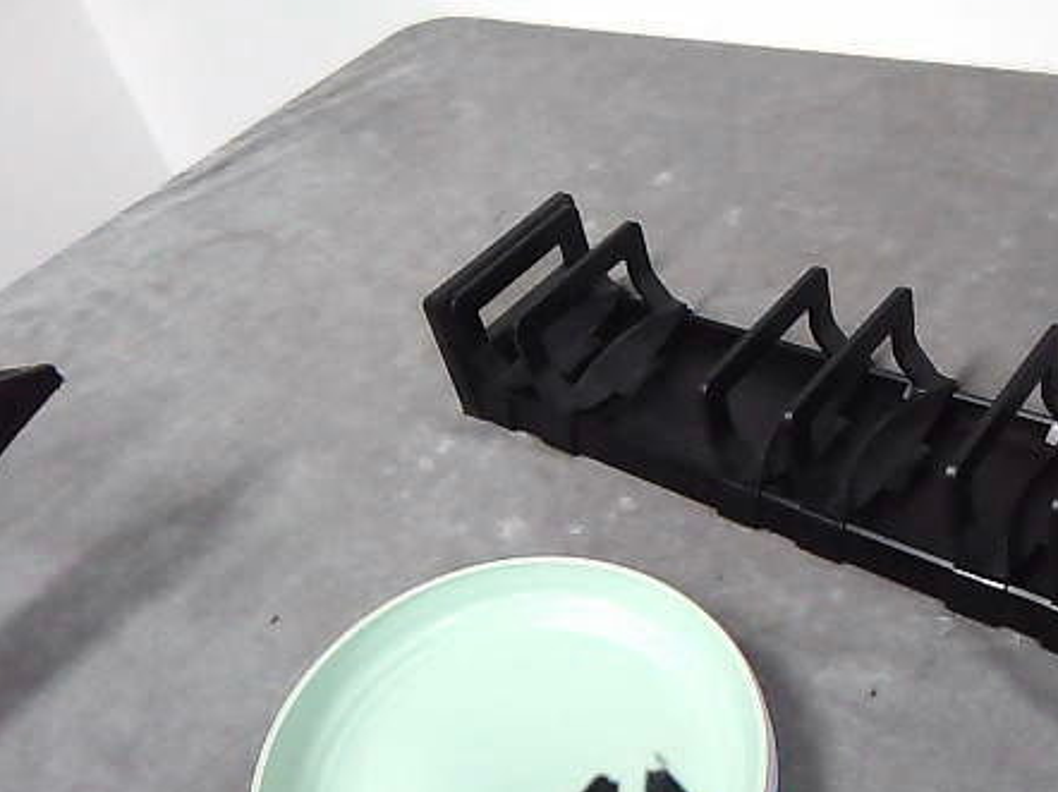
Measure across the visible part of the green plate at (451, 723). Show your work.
Real size ≈ 20.7 cm
Edge pixels: (255, 779), (774, 784)
Size in the image = √((774 − 255)² + (784 − 779)²) = 519 px
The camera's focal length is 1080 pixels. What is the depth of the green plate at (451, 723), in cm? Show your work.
Depth = focal length × real size ÷ size in the image = 1080 × 20.7 ÷ 519 = 43.1 cm
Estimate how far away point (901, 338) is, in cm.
51.8
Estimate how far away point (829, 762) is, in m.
0.434
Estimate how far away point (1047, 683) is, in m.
0.439
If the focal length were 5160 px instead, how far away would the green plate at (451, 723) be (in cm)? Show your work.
Depth = focal length × real size ÷ size in the image = 5160 × 20.7 ÷ 519 = 205.8 cm
